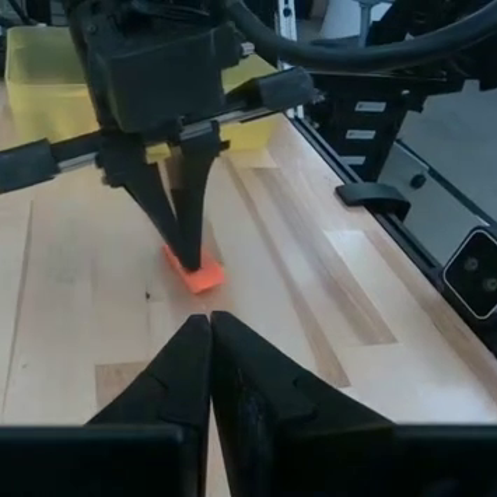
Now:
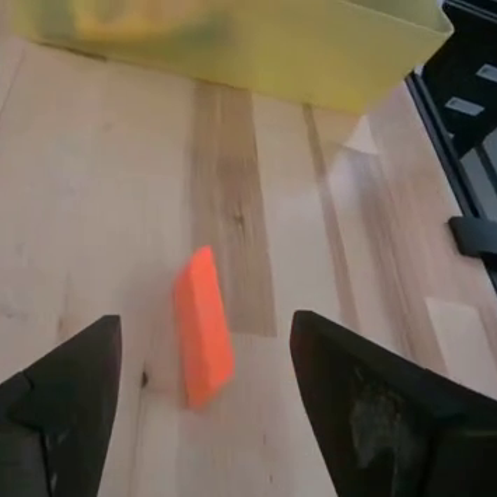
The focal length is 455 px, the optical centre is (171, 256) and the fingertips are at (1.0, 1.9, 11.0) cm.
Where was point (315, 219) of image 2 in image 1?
[240, 207]
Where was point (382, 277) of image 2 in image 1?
[291, 227]
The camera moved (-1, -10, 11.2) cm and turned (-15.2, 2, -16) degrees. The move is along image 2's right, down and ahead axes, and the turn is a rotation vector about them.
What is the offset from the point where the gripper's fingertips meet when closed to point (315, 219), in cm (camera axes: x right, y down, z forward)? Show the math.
Same point in image 1: (240, 207)
Lens distortion: small
Corrected for the turn = (240, 207) rotated by (15.2, -2, 16) degrees = (256, 101)
Shift in y = 101 - 219 = -118 px
Pixels from centre = 101 - 256 = -155 px
Depth = (focal length · move down - pixels from centre · move ahead) / shift = (455 · (-10) - (-155) · 11.2) / (-118) = (-4550 - (-1736)) / (-118) = -2814 / (-118) = 23.8 cm
Right of the camera = (x - centre x) · depth / focal length = (315 - 171) · 23.8 / 455 = 7.5 cm
Down from the camera = (y - centre y) · depth / focal length = (219 - 256) · 23.8 / 455 = -1.9 cm
Offset = (right, down, depth) - fingertips = (7.5, -1.9, 23.8) - (1.0, 1.9, 11.0) = (6.5, -3.8, 12.8) cm
Would closing now pinch that exact spot? no
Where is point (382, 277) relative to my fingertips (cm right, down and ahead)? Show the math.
Same point in image 1: (291, 227)
Lens distortion: small
Corrected for the turn = (291, 227) rotated by (15.2, -2, 16) degrees = (300, 137)
Shift in y = 137 - 277 = -140 px
Pixels from centre = 137 - 256 = -119 px
Depth = (focal length · move down - pixels from centre · move ahead) / shift = (455 · (-10) - (-119) · 11.2) / (-140) = (-4550 - (-1332.8)) / (-140) = -3217.2 / (-140) = 23.0 cm
Right of the camera = (x - centre x) · depth / focal length = (382 - 171) · 23.0 / 455 = 10.7 cm
Down from the camera = (y - centre y) · depth / focal length = (277 - 256) · 23.0 / 455 = 1.1 cm
Offset = (right, down, depth) - fingertips = (10.7, 1.1, 23.0) - (1.0, 1.9, 11.0) = (9.7, -0.8, 12.0) cm
Would closing now pinch that exact spot? no
